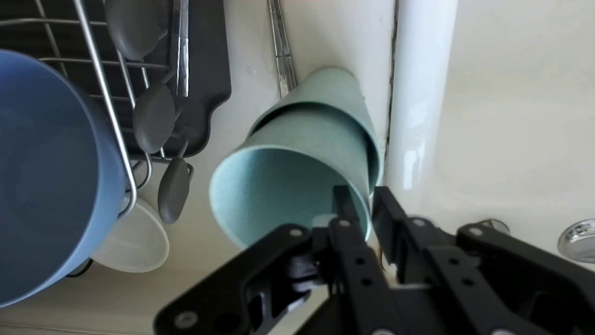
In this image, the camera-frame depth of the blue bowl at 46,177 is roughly 28.7 cm.
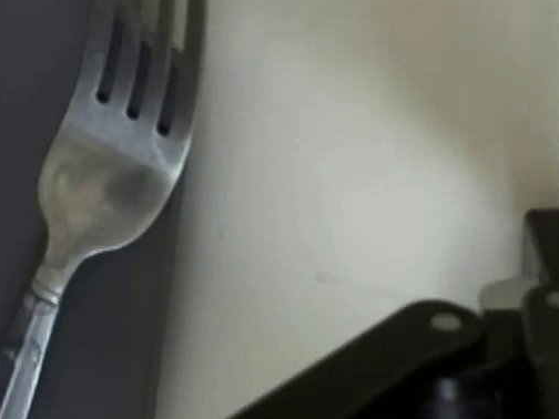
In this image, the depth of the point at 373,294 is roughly 17.6 cm.
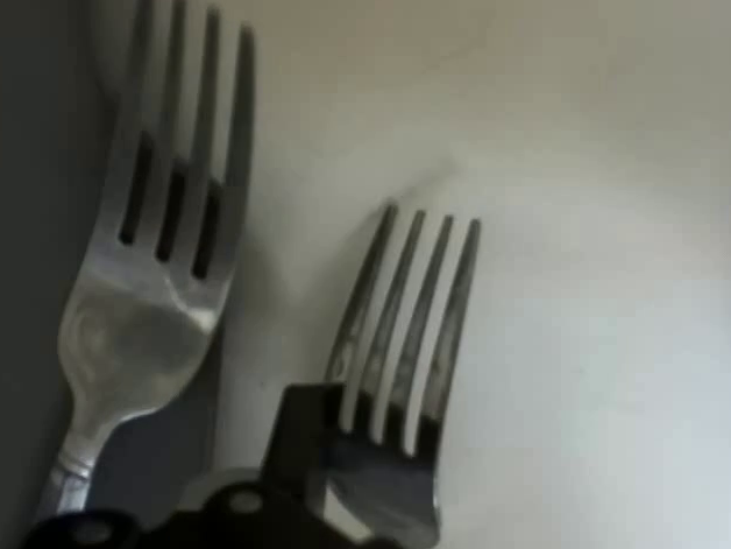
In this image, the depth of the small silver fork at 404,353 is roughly 15.3 cm.
